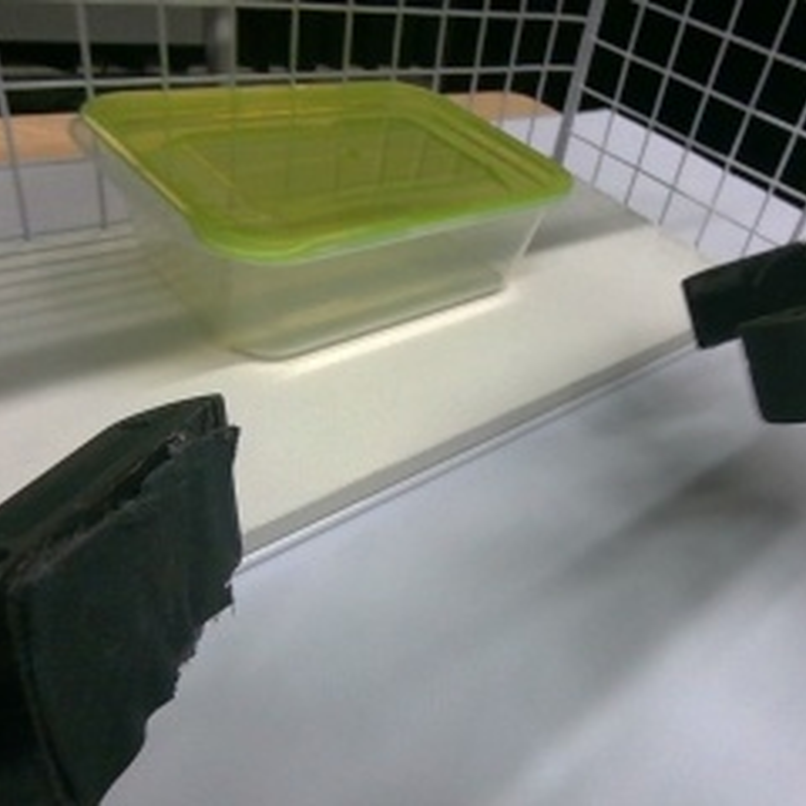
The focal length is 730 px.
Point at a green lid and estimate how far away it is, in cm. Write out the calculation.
Location: (307, 172)
Endpoints: (145, 178), (551, 163)
Size in the image = sqrt((551 - 145)^2 + (178 - 163)^2) = 406 px
Physical size ≈ 14.5 cm
Distance from the camera = focal length * physical size / size in the image = 730 * 14.5 / 406 = 26.1 cm
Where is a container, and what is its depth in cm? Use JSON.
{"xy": [317, 240], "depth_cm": 20.9}
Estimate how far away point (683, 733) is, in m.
0.188
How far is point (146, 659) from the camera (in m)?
0.069
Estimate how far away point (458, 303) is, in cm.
29.4
